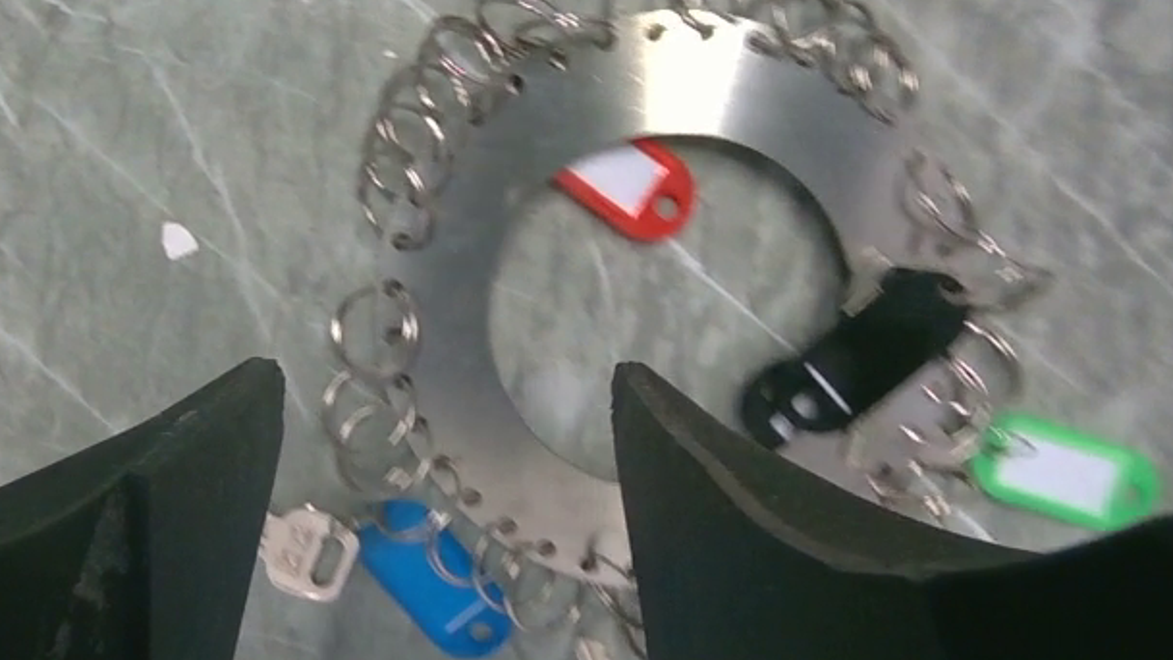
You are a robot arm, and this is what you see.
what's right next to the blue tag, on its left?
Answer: A silver key is just to the left of the blue tag.
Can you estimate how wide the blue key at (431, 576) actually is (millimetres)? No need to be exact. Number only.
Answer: 22
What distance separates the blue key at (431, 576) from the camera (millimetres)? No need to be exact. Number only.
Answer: 212
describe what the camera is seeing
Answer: Two dark gripper fingers reach over a flat metal ring with small wire rings around its edge and colored plastic tags, lying on a gray-green marbled surface.
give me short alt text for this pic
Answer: Gripper view of a metal key ring holder with colorful tags on a marbled surface.
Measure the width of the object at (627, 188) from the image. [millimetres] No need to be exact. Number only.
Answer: 27
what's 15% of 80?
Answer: 12
